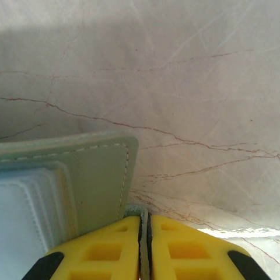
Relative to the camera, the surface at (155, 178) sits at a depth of 3in.
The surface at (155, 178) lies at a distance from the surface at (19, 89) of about 2in.
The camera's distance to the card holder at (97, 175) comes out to 3in.
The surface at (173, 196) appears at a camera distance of 3in.
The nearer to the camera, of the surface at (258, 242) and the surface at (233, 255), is the surface at (233, 255).
